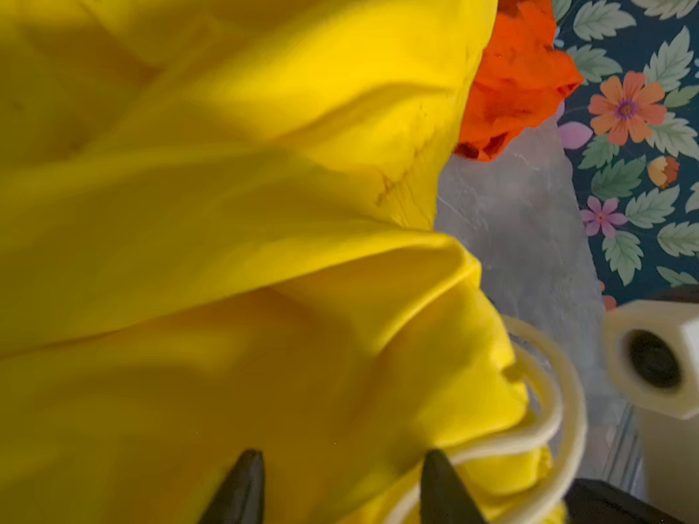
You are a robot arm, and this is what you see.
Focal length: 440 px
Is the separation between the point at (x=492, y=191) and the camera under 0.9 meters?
Yes
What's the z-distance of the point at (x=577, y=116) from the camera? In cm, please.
62.0 centimeters
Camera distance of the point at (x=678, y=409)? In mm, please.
148 millimeters
